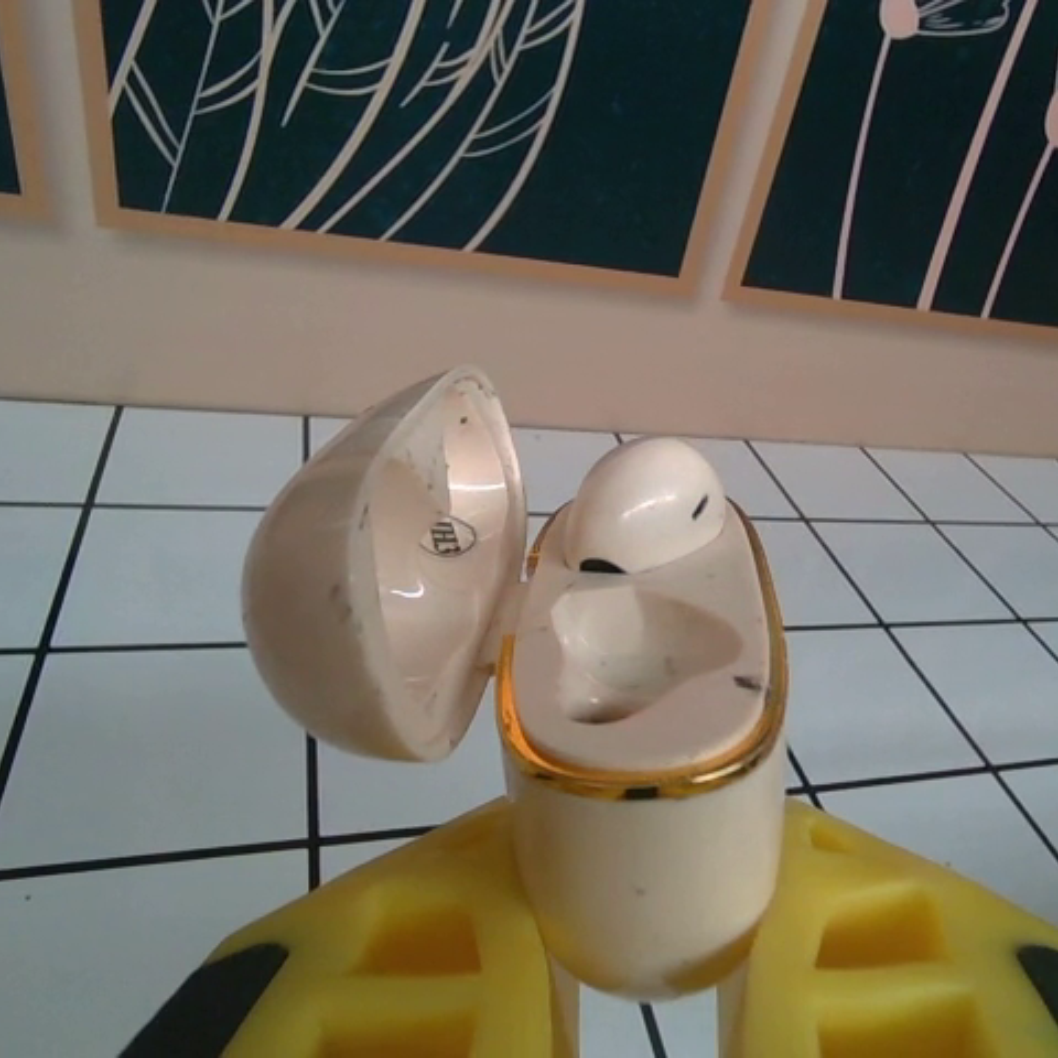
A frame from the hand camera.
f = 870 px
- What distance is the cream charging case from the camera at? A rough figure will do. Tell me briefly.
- Somewhere near 0.07 m.
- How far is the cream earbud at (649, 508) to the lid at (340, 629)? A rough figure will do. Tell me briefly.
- That's roughly 0.03 m.
